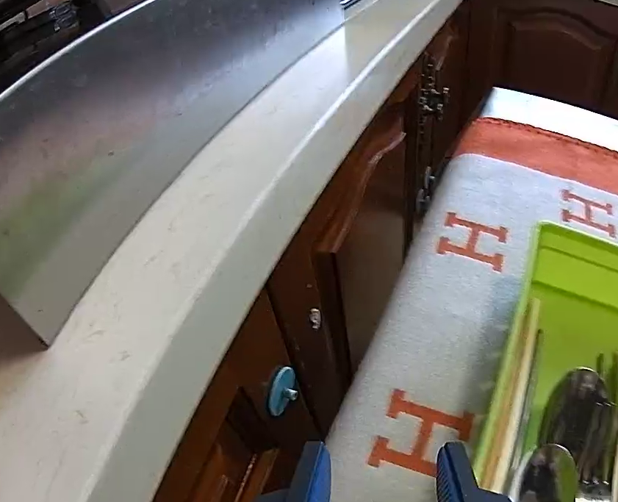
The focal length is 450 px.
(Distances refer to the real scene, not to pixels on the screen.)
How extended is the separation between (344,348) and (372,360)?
7.70 inches

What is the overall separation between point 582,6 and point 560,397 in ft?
2.783

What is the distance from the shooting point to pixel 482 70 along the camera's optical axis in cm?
87.9

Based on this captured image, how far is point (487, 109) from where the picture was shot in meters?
0.436

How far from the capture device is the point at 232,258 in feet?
0.603

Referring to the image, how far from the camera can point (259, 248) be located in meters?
0.202

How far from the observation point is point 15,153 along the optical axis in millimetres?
133

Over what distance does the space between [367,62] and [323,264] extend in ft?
0.536

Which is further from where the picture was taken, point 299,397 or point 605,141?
point 605,141

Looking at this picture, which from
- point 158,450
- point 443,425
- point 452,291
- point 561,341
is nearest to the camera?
point 158,450

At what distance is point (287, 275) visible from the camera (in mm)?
290

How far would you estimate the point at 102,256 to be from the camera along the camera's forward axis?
0.183m

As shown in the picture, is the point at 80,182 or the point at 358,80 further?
the point at 358,80

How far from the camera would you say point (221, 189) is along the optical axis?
20.9 centimetres

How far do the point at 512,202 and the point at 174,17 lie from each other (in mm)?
267

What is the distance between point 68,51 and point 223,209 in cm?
9.8

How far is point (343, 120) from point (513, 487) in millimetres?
222

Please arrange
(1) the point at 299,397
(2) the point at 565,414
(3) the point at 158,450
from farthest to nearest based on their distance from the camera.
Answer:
1. (1) the point at 299,397
2. (2) the point at 565,414
3. (3) the point at 158,450

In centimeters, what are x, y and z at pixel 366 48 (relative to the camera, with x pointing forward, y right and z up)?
(32.2, 3.8, 15.7)

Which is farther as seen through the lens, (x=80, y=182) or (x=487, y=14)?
(x=487, y=14)

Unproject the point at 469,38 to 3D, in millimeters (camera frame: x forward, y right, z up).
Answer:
(838, 311, 463)

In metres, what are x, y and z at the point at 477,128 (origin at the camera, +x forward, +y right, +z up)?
(0.402, 0.155, 0.123)

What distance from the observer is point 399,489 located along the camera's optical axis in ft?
0.623
